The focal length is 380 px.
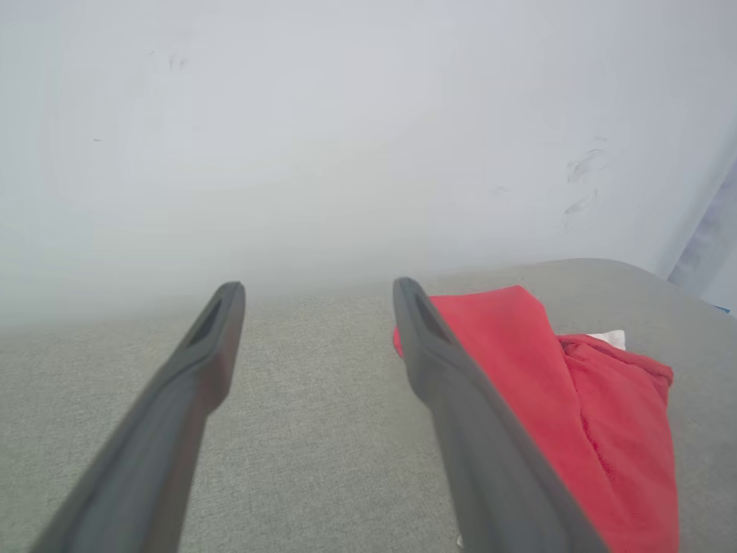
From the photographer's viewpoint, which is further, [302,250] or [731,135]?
[731,135]

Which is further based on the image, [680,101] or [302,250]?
[680,101]

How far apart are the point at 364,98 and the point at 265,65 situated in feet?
0.474

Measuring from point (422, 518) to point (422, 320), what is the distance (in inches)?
8.67

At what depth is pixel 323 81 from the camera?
49.6 cm

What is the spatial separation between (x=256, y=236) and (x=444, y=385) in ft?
1.759

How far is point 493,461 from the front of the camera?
0.062 meters

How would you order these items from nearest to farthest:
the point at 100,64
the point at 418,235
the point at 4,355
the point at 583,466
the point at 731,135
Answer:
the point at 583,466, the point at 4,355, the point at 100,64, the point at 418,235, the point at 731,135

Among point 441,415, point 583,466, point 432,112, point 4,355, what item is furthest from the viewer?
point 432,112

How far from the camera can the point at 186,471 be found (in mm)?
67

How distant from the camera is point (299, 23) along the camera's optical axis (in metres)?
0.450

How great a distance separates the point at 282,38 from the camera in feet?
1.480

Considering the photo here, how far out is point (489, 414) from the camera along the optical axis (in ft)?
0.221

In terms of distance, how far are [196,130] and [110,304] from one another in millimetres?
293

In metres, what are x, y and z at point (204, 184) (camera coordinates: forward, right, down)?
(0.500, -0.228, -0.128)

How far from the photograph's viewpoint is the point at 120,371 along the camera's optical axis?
32.3 centimetres

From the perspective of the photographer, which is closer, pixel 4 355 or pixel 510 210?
pixel 4 355

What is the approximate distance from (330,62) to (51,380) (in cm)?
47.9

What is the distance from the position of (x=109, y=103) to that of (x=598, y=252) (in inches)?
40.12

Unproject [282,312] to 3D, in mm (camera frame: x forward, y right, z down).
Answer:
(433, -101, 42)

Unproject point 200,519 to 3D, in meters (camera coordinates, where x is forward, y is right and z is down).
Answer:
(0.228, -0.105, 0.153)

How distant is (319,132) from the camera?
0.527 meters

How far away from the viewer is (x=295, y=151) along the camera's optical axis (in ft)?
1.733
